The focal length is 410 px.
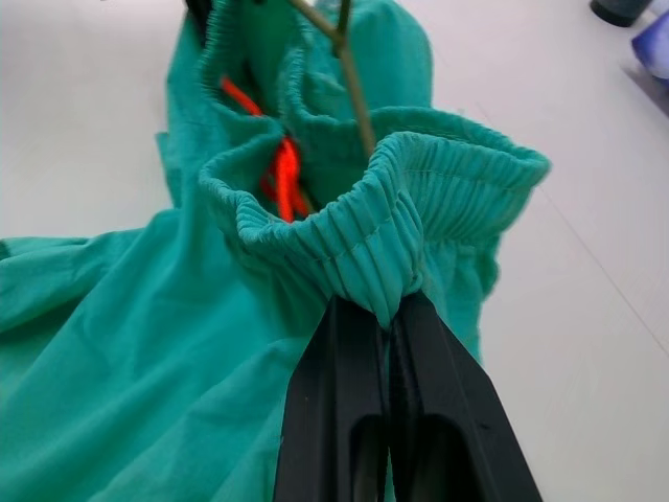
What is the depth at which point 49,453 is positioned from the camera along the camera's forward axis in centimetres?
15.8

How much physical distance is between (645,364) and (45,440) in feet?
1.10

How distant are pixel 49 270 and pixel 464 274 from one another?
0.589 ft

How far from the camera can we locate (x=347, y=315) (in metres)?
0.07

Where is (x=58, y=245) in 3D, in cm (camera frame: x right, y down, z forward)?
(-13.1, -0.3, 19.6)

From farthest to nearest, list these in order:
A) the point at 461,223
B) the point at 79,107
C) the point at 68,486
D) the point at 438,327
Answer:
the point at 79,107, the point at 68,486, the point at 461,223, the point at 438,327

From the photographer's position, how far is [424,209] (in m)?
0.10

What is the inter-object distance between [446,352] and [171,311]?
6.20 inches

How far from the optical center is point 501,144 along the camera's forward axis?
0.389 feet

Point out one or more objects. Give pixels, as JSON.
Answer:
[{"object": "orange drawstring", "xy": [280, 167]}]

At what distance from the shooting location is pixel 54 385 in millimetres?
169

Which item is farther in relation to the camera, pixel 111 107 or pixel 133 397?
pixel 111 107

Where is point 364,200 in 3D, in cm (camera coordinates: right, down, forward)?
(0.6, -0.9, 7.6)

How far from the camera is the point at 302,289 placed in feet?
0.32

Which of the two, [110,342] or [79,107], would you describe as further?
[79,107]

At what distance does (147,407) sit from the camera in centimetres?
17.0

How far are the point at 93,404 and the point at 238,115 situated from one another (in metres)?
0.15

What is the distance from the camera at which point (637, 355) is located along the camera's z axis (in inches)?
10.58
